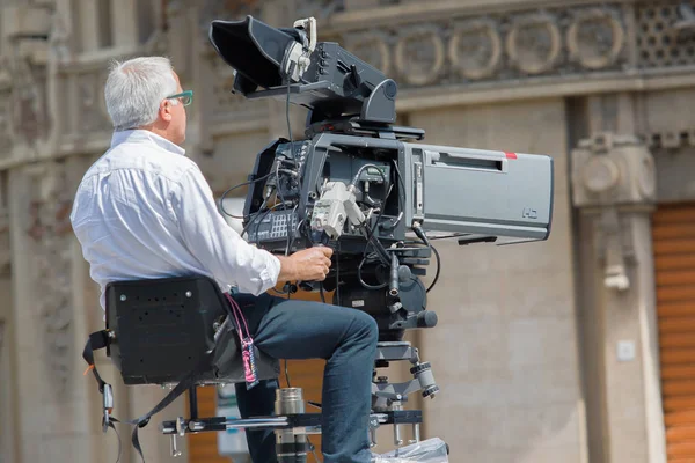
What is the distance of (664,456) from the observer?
22484mm

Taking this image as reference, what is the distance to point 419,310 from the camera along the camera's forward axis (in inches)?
411

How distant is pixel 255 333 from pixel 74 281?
17347mm

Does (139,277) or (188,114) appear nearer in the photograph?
(139,277)

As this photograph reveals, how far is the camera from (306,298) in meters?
24.4

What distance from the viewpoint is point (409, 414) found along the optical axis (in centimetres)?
974

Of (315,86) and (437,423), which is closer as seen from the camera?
(315,86)

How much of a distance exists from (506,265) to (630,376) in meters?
1.27

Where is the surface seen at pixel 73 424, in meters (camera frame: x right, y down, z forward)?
(-2.41, 1.70, 26.67)

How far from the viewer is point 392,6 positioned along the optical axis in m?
23.1

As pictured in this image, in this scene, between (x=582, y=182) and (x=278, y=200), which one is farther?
(x=582, y=182)

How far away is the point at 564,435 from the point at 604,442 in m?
0.39

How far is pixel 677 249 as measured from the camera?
22.8m

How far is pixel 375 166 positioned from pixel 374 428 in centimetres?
95

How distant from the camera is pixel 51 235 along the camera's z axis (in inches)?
1063

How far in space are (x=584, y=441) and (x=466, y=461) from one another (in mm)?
926

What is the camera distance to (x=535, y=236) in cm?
1088

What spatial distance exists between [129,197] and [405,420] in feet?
4.15

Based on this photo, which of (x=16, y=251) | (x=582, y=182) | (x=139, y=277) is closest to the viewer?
(x=139, y=277)

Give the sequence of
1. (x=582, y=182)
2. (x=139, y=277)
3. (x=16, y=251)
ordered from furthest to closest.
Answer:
(x=16, y=251) → (x=582, y=182) → (x=139, y=277)

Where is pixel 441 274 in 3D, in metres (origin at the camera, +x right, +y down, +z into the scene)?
(0.70, 0.32, 22.58)

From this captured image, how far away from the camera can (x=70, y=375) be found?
26656mm

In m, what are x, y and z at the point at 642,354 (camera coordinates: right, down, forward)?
(2.15, 0.90, 22.09)
